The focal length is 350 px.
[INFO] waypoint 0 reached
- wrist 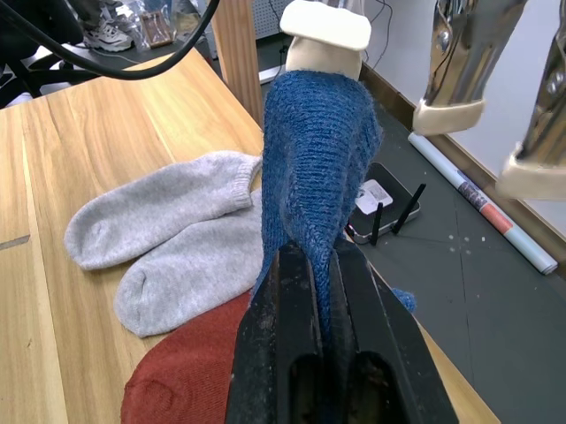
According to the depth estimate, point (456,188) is 45 in from the camera.
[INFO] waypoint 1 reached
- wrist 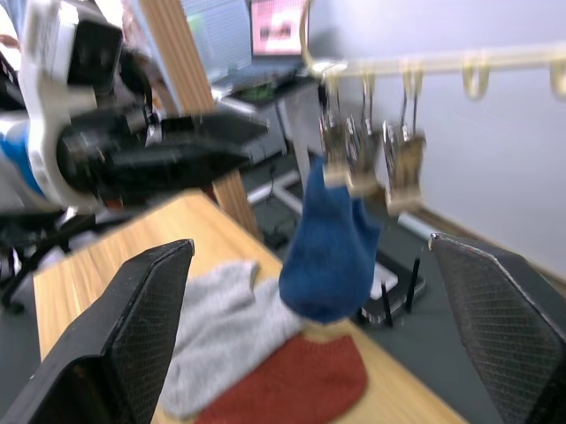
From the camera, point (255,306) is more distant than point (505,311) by 12 in.
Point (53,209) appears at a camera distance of 9 in.
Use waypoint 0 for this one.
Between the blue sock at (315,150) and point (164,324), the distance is 8 in.
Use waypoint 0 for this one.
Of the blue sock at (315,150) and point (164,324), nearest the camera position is the blue sock at (315,150).
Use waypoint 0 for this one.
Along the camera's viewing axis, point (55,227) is 13 in out.
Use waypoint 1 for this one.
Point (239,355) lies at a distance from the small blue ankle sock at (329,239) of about 6 in.
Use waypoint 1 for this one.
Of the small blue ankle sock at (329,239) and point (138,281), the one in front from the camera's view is point (138,281).
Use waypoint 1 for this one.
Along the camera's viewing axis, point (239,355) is 13 in out.
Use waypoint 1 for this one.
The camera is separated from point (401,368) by 12 in.
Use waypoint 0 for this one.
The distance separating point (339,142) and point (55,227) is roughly 13 in.
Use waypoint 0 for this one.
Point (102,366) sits 10 in from the camera.
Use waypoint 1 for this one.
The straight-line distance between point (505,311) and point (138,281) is 3 in.
